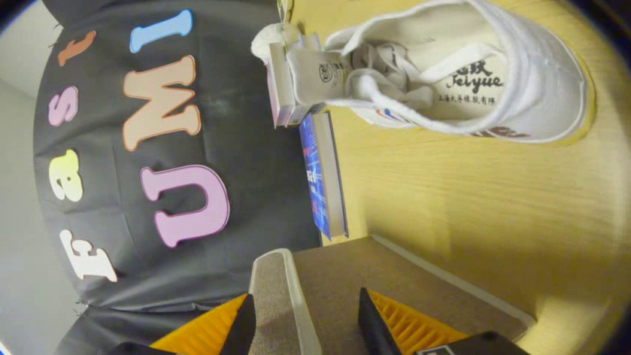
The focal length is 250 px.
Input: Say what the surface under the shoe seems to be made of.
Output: Light-colored wood or wood laminate.
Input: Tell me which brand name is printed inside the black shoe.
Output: The shoe is white; it says Feiyue.
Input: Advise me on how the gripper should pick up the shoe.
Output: Pinch one side wall at the opening.
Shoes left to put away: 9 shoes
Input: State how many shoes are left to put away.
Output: There are 9 shoes left to put away.
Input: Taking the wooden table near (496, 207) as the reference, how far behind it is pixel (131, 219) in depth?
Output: around 625 mm
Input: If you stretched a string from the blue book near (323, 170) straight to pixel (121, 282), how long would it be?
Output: around 1093 mm
